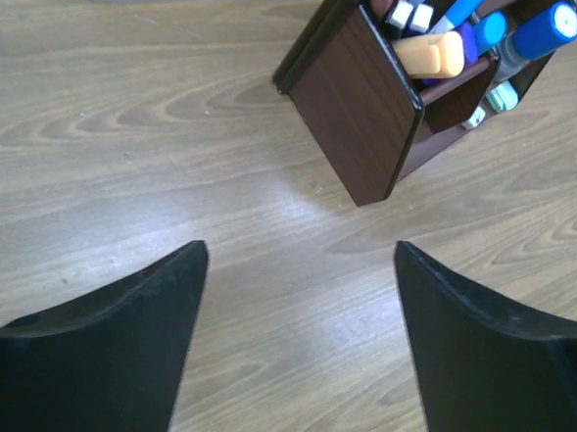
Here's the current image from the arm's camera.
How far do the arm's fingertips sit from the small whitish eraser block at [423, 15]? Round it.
That's about 15 centimeters.
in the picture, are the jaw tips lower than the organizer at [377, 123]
Yes.
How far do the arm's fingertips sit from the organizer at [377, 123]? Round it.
That's about 14 centimeters.
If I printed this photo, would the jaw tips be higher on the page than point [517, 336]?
Yes.
